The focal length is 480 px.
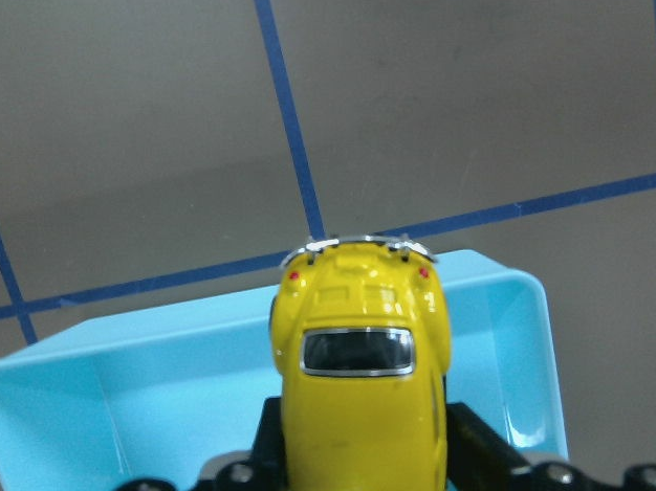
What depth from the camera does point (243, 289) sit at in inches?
13.83

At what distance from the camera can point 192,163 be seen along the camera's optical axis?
337mm

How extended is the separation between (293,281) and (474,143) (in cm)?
22.8

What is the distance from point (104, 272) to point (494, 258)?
0.28m

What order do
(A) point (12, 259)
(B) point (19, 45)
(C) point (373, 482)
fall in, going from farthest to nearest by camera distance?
(A) point (12, 259) → (B) point (19, 45) → (C) point (373, 482)

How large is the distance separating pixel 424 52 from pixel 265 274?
0.598 ft

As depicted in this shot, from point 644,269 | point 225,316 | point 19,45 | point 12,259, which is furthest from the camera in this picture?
point 12,259

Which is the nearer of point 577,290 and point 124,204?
point 577,290

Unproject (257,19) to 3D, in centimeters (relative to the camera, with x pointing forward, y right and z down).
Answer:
(31.3, -4.6, -14.6)

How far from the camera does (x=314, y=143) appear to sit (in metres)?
0.32

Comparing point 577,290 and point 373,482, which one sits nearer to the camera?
point 373,482

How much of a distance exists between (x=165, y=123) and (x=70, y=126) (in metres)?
0.07

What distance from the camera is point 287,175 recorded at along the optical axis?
13.01 inches

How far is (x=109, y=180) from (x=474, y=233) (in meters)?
0.26

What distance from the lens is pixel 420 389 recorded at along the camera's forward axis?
112mm

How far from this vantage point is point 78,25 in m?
0.33

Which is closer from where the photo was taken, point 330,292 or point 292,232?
point 330,292

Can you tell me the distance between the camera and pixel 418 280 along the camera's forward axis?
4.78 inches

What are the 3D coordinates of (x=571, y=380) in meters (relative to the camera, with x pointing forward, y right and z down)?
(0.334, 0.169, 0.094)

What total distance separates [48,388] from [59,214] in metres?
0.12

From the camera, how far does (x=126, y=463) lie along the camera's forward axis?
38.4cm

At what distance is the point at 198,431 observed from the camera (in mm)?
373

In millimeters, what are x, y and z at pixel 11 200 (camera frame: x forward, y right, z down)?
(361, -235, -33)
